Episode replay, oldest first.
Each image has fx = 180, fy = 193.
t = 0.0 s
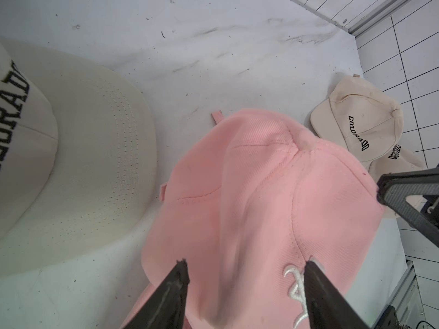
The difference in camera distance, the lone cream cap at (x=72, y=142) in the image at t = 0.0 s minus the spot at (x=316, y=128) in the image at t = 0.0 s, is -17.6 centimeters.
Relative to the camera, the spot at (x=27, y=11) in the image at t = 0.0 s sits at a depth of 18.7 centimeters.
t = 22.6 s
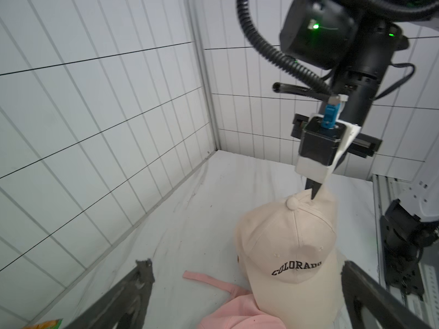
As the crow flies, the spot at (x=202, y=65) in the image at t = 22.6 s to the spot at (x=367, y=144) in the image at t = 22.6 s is 74.5 centimeters.
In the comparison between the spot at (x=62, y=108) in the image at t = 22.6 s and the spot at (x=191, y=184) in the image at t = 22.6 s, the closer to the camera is the spot at (x=62, y=108) in the image at t = 22.6 s.
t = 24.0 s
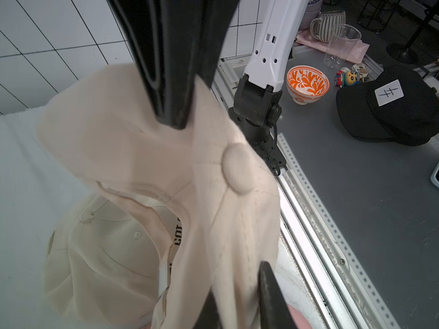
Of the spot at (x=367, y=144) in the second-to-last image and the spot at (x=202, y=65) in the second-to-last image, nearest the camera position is the spot at (x=367, y=144) in the second-to-last image.
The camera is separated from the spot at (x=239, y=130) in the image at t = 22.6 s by 87.0 centimeters.
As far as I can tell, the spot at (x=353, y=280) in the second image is 7.9 centimeters from the camera.
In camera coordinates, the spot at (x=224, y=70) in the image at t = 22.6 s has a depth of 76.1 centimeters.
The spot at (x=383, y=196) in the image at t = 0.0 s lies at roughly 12.6 centimeters from the camera.
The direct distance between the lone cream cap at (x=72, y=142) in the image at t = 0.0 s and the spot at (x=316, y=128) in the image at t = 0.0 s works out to 36.7 centimeters.
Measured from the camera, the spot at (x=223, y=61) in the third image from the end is 28.1 centimeters away.
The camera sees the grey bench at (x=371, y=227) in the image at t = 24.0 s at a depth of 32.6 centimeters.
